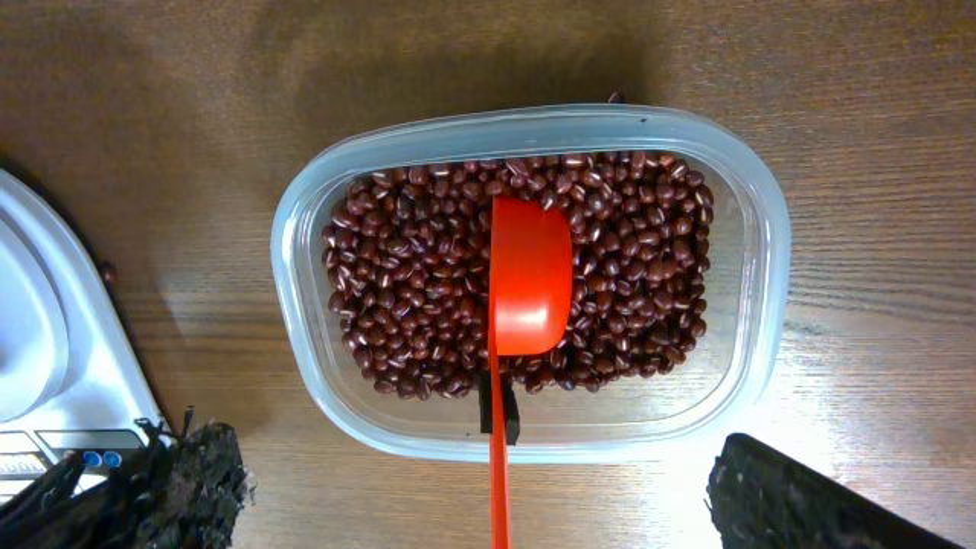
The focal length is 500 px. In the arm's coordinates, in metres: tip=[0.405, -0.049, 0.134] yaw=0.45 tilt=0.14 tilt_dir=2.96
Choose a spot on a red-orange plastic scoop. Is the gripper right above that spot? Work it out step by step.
Red-orange plastic scoop: pixel (529, 282)
Where the gripper would land: (509, 301)
Offset right in the picture ≈ 0.007 m
Offset up in the picture ≈ 0.005 m
Picture right, in the arm's axes = (cos(yaw), sin(yaw)) = (cos(0.45), sin(0.45)) = (0.900, 0.435)
Picture up, in the arm's axes = (-sin(yaw), cos(yaw)) = (-0.435, 0.900)
Move = offset right * picture right + offset up * picture up = 0.007 * (0.900, 0.435) + 0.005 * (-0.435, 0.900) = (0.004, 0.008) m
Target = tip + move = (0.405, -0.049) + (0.004, 0.008) = (0.409, -0.041) m
Length of the move = sqrt(0.004^2 + 0.008^2) = 0.009 m
Lined up (within 0.02 m)? 0.009 < 0.02, so yes
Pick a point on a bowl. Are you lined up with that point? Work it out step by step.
Bowl: pixel (626, 424)
Where the gripper would land: (509, 301)
Offset right in the picture ≈ 0.044 m
Offset up in the picture ≈ -0.048 m
Picture right, in the arm's axes = (cos(yaw), sin(yaw)) = (cos(0.45), sin(0.45)) = (0.900, 0.435)
Picture up, in the arm's axes = (-sin(yaw), cos(yaw)) = (-0.435, 0.900)
Move = offset right * picture right + offset up * picture up = 0.044 * (0.900, 0.435) + (-0.048) * (-0.435, 0.900) = (0.060, -0.024) m
Target = tip + move = (0.405, -0.049) + (0.060, -0.024) = (0.465, -0.073) m
Length of the move = sqrt(0.060^2 + (-0.024)^2) = 0.065 m
Lined up (within 0.02 m)? 0.065 >= 0.02, so no
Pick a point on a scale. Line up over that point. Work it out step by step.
Scale: pixel (77, 395)
Where the gripper would land: (509, 301)
Offset right in the picture ≈ -0.237 m
Offset up in the picture ≈ -0.091 m
Picture right, in the arm's axes = (cos(yaw), sin(yaw)) = (cos(0.45), sin(0.45)) = (0.900, 0.435)
Picture up, in the arm's axes = (-sin(yaw), cos(yaw)) = (-0.435, 0.900)
Move = offset right * picture right + offset up * picture up = -0.237 * (0.900, 0.435) + (-0.091) * (-0.435, 0.900) = (-0.174, -0.185) m
Target = tip + move = (0.405, -0.049) + (-0.174, -0.185) = (0.231, -0.234) m
Length of the move = sqrt((-0.174)^2 + (-0.185)^2) = 0.254 m
Lined up already (within 0.02 m)? 0.254 >= 0.02, so no
